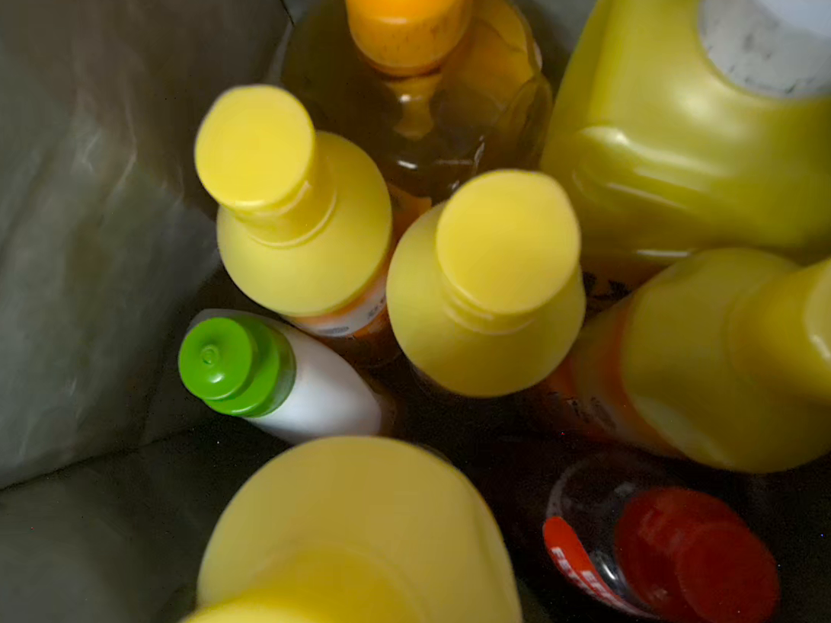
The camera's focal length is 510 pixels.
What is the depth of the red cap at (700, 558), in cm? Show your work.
True size ≈ 2.8 cm
Edges: (649, 605), (742, 521)
Size in the image = √((742 - 649)² + (605 - 521)²) = 125 px
Distance from the camera = focal length · true size / size in the image = 510 · 2.8 / 125 = 11.4 cm
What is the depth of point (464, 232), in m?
0.105
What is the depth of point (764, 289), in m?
0.107
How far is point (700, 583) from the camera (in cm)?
11.0
